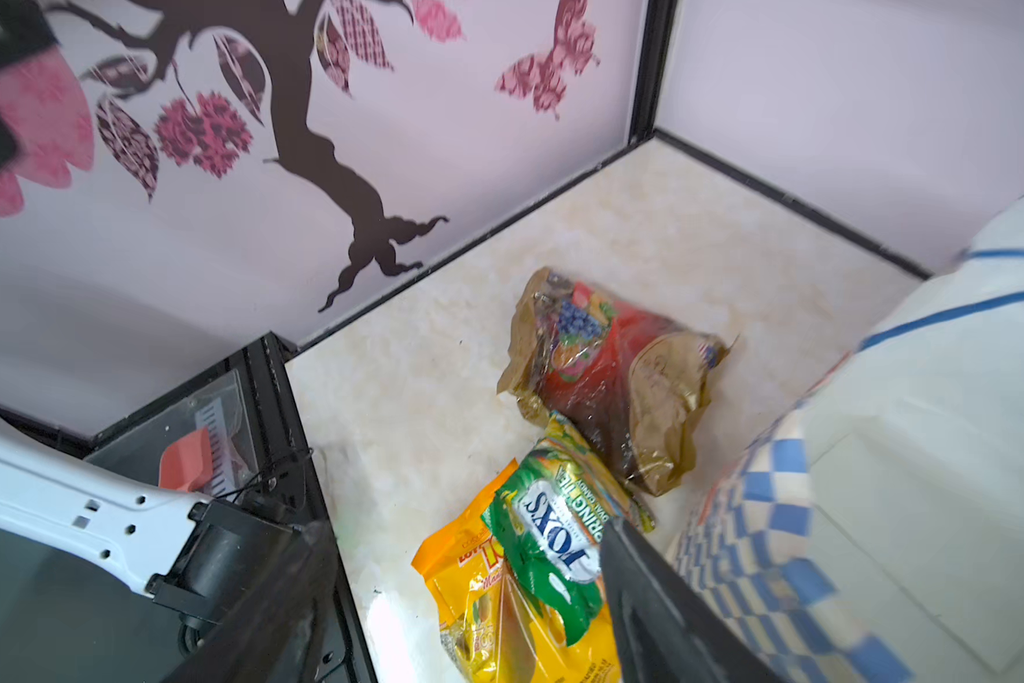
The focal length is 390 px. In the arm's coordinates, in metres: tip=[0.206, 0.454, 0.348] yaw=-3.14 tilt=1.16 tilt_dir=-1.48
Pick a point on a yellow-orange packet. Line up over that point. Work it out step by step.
Yellow-orange packet: at (503, 638)
Going straight down, the gripper lands at: (534, 627)
Offset right in the image: about -0.025 m
Offset up in the image: about -0.005 m
Image right, in the arm's axes = (cos(yaw), sin(yaw)) = (cos(-3.14), sin(-3.14)) = (-1.000, -0.002)
Image up, in the arm's axes = (-sin(yaw), cos(yaw)) = (0.002, -1.000)
Move = offset right * image right + offset up * image up = -0.025 * (-1.000, -0.002) + (-0.005) * (0.002, -1.000) = (0.025, 0.005) m
New position = tip + move = (0.206, 0.454) + (0.025, 0.005) = (0.231, 0.459) m
Distance to move = sqrt(0.025^2 + 0.005^2) = 0.025 m
Lined up before the move (within 0.02 m)? 0.025 >= 0.02, so no
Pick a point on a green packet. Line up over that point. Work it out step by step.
Green packet: at (557, 500)
Going straight down, the gripper lands at: (534, 627)
Offset right in the image: about 0.028 m
Offset up in the image: about 0.075 m
Image right, in the arm's axes = (cos(yaw), sin(yaw)) = (cos(-3.14), sin(-3.14)) = (-1.000, -0.002)
Image up, in the arm's axes = (-sin(yaw), cos(yaw)) = (0.002, -1.000)
Move = offset right * image right + offset up * image up = 0.028 * (-1.000, -0.002) + 0.075 * (0.002, -1.000) = (-0.028, -0.075) m
New position = tip + move = (0.206, 0.454) + (-0.028, -0.075) = (0.178, 0.379) m
Distance to move = sqrt((-0.028)^2 + (-0.075)^2) = 0.080 m
Lined up before the move (within 0.02 m)? 0.080 >= 0.02, so no
